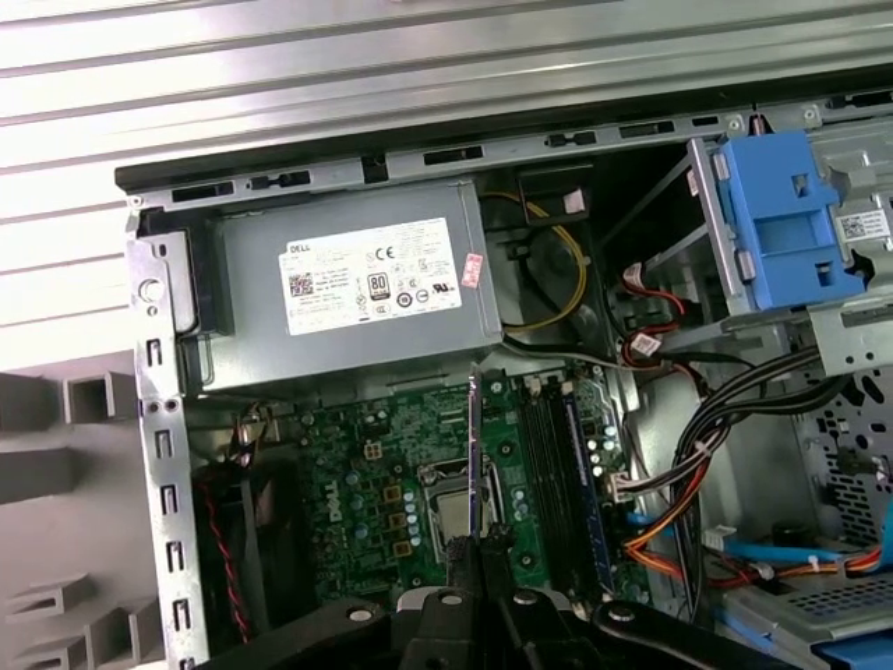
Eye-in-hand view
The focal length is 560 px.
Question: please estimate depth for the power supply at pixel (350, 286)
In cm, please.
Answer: 24.8

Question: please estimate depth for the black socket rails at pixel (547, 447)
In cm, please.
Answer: 37.7

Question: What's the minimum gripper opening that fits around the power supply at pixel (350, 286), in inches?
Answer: 3.1

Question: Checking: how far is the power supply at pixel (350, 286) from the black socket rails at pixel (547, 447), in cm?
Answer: 19.6

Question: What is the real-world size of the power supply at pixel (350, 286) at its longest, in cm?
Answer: 11.7

